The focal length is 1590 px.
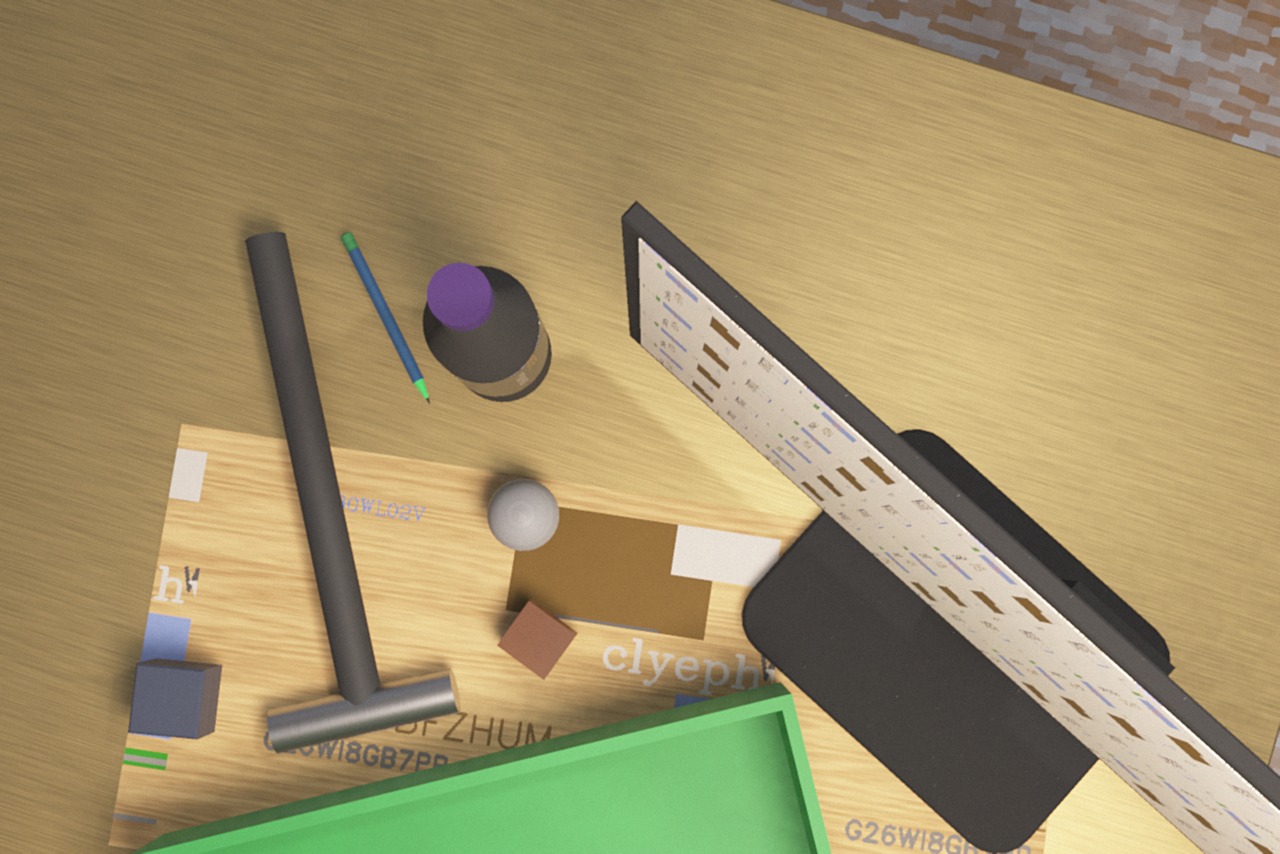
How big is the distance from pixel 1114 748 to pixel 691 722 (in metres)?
0.233

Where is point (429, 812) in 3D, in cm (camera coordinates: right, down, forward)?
(-12.6, 23.0, 94.9)

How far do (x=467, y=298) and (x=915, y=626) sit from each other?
367 millimetres

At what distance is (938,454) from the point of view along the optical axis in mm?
957

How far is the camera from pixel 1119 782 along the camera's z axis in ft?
3.125

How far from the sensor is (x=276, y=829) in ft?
2.879

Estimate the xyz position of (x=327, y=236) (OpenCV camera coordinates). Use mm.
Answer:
(-192, -117, 978)

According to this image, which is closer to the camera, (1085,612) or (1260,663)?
(1085,612)

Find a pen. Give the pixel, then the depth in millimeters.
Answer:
(384, 313), 967 millimeters

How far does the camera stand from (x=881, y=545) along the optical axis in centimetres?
79.0

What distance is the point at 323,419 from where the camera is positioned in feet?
3.130

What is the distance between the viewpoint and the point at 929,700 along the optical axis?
94.6cm

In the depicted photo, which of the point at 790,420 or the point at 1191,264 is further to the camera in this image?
the point at 1191,264

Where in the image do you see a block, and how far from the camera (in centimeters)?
(537, 639), 93.1 centimeters

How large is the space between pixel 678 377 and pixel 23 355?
41.6 centimetres

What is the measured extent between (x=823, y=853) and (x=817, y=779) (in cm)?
8.1

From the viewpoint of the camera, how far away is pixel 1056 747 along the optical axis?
944 mm

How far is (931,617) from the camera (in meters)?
0.950
